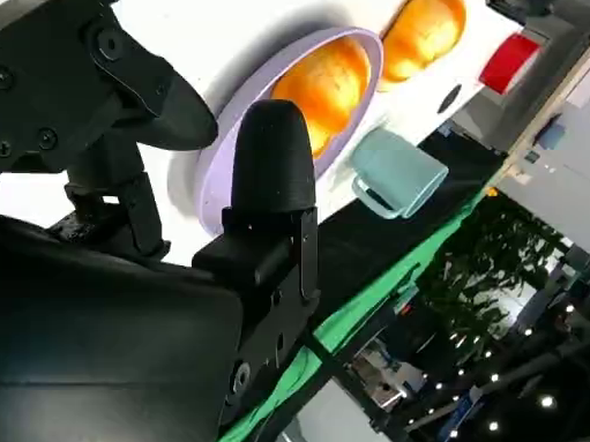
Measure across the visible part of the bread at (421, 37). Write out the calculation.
Actual size ~ 5.7 cm
Edge pixels: (394, 17), (444, 55)
Size in pixels = sqrt((444 - 394)**2 + (55 - 17)**2) = 63 px
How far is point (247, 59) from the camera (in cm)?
28.2
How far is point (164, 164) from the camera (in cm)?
29.0
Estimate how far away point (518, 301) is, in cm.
426.4
